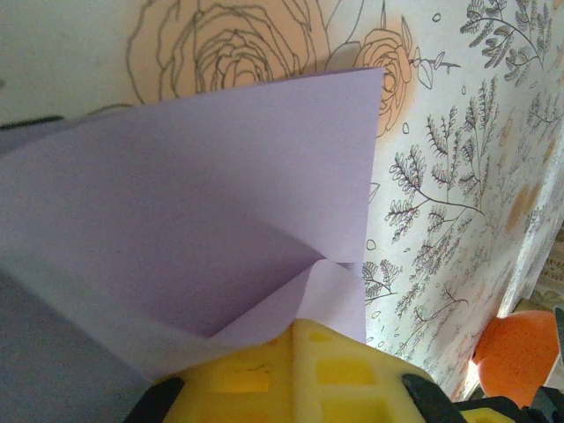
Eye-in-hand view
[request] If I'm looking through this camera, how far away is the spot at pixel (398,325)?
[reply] 6.1 in.
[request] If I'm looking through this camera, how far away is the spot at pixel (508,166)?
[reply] 7.6 in.
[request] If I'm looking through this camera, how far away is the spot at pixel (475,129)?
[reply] 5.5 in.
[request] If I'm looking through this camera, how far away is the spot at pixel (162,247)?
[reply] 2.2 in.
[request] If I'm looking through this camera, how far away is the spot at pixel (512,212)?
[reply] 9.6 in.
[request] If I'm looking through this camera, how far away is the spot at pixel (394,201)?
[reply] 4.4 in.
